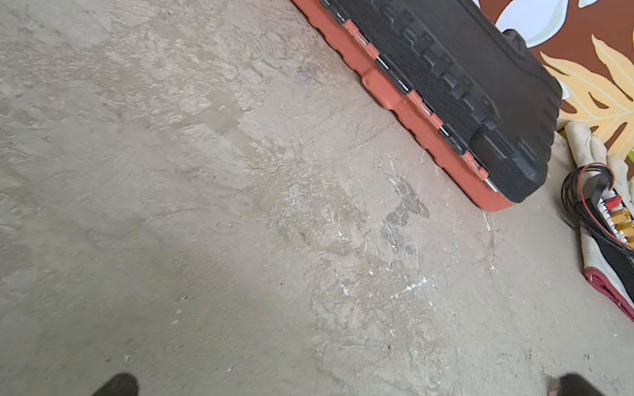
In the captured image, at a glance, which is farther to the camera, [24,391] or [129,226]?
[129,226]

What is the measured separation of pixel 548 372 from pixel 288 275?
0.671 ft

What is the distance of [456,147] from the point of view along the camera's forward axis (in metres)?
0.302

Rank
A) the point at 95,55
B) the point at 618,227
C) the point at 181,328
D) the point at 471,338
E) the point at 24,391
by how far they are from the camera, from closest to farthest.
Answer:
the point at 24,391
the point at 181,328
the point at 95,55
the point at 471,338
the point at 618,227

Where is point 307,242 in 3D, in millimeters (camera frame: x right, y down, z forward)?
(-4, 22, 235)

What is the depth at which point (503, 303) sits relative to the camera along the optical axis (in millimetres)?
298

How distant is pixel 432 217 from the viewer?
0.980 feet

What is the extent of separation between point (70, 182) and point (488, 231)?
28.2 cm

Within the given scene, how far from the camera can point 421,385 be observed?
0.233 meters

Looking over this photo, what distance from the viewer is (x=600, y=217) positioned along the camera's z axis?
372 millimetres

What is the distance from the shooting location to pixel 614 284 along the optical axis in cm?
37.1

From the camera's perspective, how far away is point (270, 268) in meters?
0.217

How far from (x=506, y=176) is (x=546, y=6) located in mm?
265

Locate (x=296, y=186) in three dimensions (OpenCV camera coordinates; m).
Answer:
(-0.011, -0.007, 0.248)

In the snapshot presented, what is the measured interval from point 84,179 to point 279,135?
10.8cm

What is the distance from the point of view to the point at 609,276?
37.0 cm

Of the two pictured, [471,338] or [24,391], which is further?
[471,338]

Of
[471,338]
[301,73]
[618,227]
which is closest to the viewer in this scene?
[471,338]

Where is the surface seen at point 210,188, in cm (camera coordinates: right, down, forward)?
(-5.4, -0.5, 21.9)

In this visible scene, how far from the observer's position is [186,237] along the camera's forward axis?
0.202 metres

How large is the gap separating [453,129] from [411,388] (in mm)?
167

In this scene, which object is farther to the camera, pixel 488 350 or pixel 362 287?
pixel 488 350

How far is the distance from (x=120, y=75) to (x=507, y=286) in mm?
287
